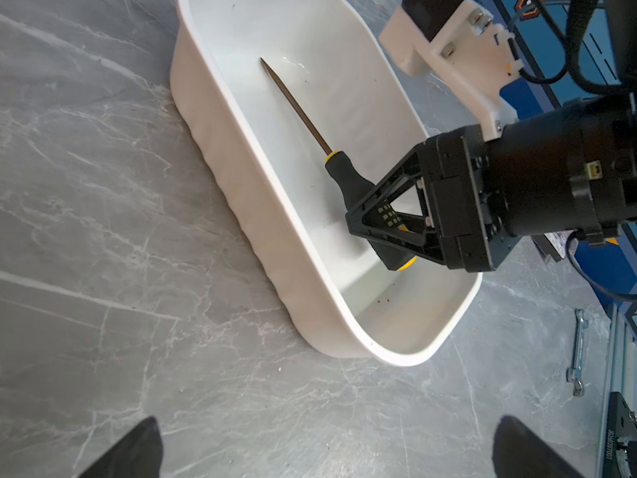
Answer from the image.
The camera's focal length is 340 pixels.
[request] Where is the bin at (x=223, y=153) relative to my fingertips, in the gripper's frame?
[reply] It's 6.1 cm left, 4.2 cm up and 13.5 cm forward in the gripper's frame.
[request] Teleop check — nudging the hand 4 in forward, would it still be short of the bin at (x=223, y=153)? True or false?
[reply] True
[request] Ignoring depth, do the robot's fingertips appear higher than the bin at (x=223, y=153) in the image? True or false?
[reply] False.
